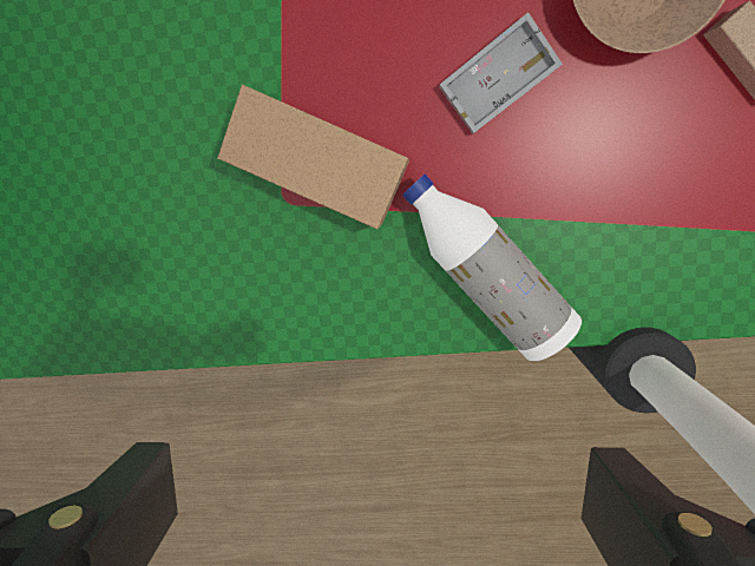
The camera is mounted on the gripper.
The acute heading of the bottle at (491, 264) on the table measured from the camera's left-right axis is 47°.
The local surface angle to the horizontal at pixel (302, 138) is 0°.
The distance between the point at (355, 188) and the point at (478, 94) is 6.1 in.
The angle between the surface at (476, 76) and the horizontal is 0°.
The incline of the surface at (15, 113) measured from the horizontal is 0°.
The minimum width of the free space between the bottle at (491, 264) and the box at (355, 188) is 0.3 in.
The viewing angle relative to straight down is 14°.
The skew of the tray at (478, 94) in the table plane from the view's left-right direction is 38°.
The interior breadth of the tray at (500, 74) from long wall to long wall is 1.8 in.
